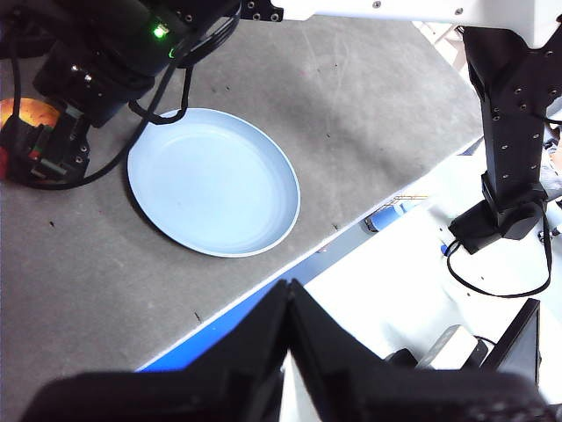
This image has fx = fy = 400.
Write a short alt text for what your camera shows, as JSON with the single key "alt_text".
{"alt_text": "A pale blue plate on a grey tabletop, with black and white robot arms and cables around it."}
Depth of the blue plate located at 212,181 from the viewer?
~46.1cm.
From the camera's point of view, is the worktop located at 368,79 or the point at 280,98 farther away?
The worktop located at 368,79.
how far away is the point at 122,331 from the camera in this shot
~34.7cm.
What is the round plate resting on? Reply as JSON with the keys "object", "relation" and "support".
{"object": "round plate", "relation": "on", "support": "grey tabletop"}
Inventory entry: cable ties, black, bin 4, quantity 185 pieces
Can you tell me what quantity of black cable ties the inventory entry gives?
The entry lists 185 pieces of black cable ties.
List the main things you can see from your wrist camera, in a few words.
Plate, grey tabletop, robot arms, black cables, gripper
